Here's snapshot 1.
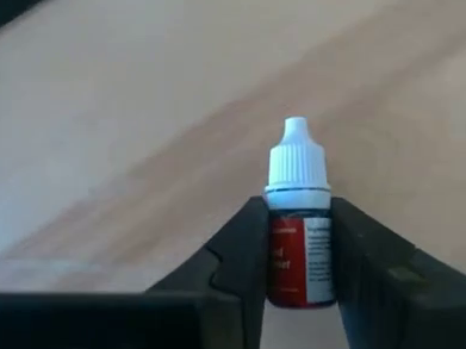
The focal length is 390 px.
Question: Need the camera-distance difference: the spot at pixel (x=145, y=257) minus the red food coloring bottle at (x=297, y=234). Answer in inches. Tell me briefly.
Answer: Depth difference is 1.1 inches.

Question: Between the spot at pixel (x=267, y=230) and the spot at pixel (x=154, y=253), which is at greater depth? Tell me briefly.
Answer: Probably the spot at pixel (x=154, y=253).

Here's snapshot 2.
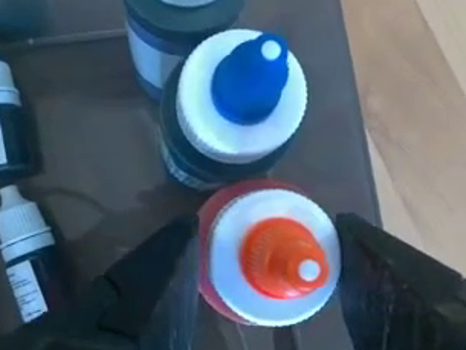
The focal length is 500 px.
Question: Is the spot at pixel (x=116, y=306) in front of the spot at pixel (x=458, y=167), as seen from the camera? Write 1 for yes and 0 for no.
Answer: 1

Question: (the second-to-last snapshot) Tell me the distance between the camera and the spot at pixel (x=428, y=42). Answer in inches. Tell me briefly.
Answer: The spot at pixel (x=428, y=42) sits about 4.4 inches away.

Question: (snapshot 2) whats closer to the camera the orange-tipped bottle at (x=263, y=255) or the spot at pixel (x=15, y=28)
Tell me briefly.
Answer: The closer one is the orange-tipped bottle at (x=263, y=255).

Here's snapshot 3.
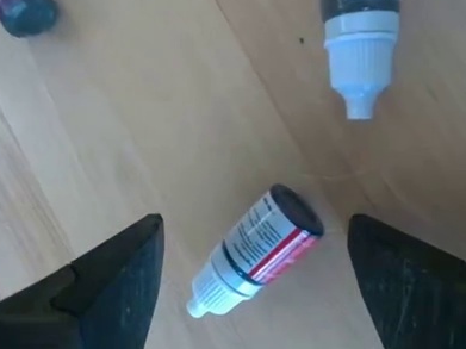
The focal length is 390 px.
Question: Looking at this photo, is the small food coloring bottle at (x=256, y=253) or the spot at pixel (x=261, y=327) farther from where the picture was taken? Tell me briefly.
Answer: I think the spot at pixel (x=261, y=327).

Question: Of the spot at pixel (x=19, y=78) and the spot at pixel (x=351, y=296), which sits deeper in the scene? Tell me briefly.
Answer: The spot at pixel (x=19, y=78), by depth.

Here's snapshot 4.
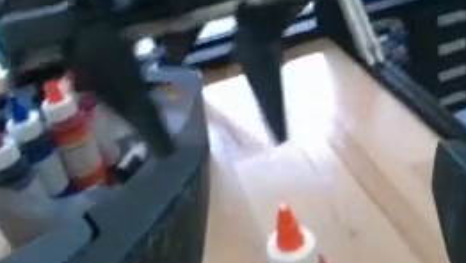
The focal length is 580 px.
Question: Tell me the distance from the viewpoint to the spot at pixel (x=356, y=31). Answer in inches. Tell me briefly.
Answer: Estimated at 27.6 inches.

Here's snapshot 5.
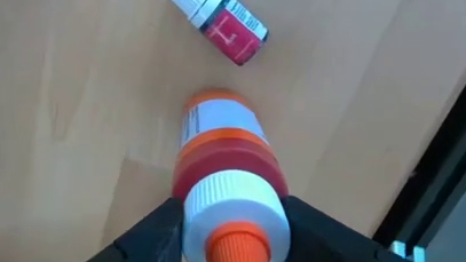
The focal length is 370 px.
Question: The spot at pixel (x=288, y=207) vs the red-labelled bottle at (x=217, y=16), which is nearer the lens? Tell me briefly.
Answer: the spot at pixel (x=288, y=207)

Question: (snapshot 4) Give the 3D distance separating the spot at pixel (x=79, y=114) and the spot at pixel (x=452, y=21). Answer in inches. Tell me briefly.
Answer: About 21.8 inches apart.

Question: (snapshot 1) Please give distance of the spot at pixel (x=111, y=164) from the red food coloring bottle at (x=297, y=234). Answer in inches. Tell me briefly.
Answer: Looks like 2.6 inches.

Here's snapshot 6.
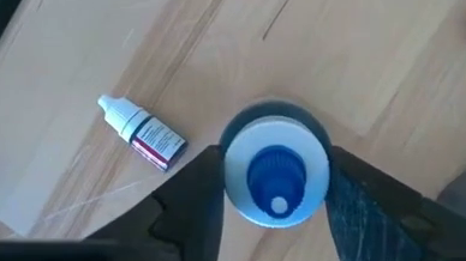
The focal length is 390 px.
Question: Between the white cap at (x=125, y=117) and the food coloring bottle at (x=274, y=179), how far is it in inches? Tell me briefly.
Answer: About 4.4 inches, straight-line.

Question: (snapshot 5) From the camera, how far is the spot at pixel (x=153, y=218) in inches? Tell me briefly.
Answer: Its depth is about 3.4 inches.

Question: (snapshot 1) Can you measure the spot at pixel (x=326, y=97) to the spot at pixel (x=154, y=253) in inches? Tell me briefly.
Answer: Straight line: 2.7 inches.

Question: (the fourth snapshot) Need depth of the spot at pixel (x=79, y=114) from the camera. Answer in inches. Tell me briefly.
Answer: Around 20.8 inches.

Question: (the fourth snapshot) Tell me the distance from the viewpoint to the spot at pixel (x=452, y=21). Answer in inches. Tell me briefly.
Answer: Looks like 31.8 inches.

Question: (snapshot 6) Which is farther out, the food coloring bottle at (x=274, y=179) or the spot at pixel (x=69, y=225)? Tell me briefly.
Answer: The spot at pixel (x=69, y=225) is more distant.

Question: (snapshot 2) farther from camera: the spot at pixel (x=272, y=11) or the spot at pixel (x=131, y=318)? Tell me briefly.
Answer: The more distant is the spot at pixel (x=272, y=11).

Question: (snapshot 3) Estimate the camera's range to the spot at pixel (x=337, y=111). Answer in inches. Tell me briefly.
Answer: Roughly 4.2 inches from the viewpoint.

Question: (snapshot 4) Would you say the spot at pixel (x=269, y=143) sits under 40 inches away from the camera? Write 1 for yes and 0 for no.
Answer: 1

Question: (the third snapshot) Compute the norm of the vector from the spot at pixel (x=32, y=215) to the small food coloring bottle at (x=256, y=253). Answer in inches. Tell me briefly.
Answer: About 3.8 inches apart.

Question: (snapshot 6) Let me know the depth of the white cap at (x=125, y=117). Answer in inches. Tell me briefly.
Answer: That's 7.3 inches.

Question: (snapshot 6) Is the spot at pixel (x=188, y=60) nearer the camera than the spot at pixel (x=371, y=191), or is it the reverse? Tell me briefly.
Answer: The spot at pixel (x=371, y=191).

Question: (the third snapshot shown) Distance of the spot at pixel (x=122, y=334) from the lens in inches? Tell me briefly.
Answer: Roughly 3.0 inches from the viewpoint.

